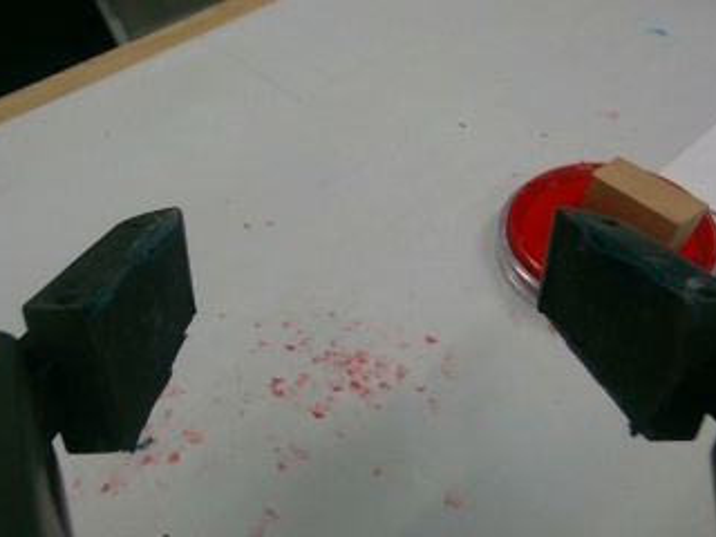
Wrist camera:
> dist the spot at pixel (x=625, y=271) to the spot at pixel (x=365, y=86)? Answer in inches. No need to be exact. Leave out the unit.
10
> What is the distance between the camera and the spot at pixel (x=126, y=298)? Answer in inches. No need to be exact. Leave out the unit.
3
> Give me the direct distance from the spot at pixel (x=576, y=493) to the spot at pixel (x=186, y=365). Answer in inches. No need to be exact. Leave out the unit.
6
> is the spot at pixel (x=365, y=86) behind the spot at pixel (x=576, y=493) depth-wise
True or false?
True.
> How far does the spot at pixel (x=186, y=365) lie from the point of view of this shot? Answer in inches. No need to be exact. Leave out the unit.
7
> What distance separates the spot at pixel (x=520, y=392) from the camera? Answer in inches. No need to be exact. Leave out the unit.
7
